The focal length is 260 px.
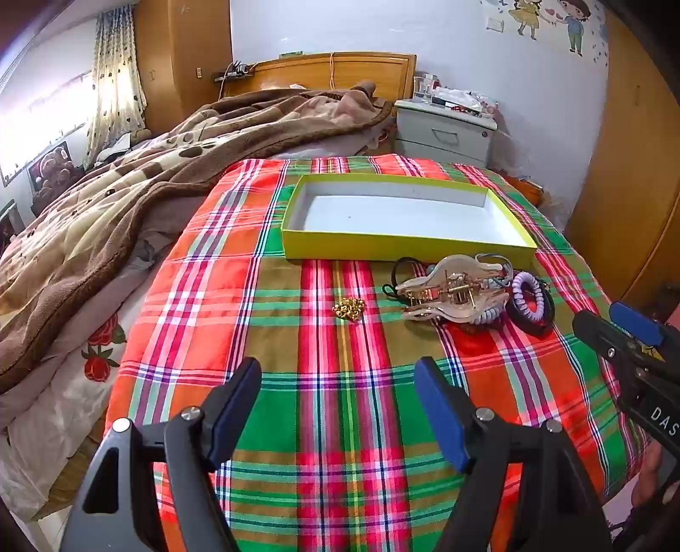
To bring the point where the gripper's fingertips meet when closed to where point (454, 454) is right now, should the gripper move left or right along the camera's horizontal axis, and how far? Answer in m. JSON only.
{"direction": "right", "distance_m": 0.037}

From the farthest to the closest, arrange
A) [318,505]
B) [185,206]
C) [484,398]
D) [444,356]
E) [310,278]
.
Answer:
[185,206] → [310,278] → [444,356] → [484,398] → [318,505]

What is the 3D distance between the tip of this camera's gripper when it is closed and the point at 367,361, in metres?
0.061

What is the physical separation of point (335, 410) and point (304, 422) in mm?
22

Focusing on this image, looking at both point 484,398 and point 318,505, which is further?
point 484,398

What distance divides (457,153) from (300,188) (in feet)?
2.730

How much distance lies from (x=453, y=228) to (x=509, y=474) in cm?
27.6

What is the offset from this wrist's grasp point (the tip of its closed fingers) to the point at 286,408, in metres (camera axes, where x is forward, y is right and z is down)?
(0.028, -0.033, 0.042)

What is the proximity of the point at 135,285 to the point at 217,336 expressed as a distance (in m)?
0.326

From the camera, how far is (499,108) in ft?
2.953

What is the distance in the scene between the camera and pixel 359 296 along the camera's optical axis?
22.8cm

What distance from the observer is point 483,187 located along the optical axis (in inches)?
12.94

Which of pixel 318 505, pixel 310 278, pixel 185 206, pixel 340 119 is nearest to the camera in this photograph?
pixel 318 505

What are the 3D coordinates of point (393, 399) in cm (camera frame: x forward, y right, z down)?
(16.3, 3.9, 7.3)

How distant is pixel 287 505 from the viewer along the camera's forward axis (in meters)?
0.115

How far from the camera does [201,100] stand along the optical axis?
136.7cm

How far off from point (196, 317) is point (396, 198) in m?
0.297

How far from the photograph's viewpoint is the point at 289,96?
1127 millimetres

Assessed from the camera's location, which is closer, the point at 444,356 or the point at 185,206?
the point at 444,356

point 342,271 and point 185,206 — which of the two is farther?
point 185,206

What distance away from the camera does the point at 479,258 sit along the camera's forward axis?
0.242m

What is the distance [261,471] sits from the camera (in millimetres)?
128

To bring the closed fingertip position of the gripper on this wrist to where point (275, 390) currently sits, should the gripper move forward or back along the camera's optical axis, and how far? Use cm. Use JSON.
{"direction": "forward", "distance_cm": 3.7}

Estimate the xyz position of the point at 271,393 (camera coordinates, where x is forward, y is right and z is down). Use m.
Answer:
(0.165, -0.044, 0.070)

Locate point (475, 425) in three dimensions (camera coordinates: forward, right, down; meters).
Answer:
(0.067, 0.045, 0.043)

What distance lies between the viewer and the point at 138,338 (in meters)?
0.188

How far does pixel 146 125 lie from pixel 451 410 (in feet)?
9.206
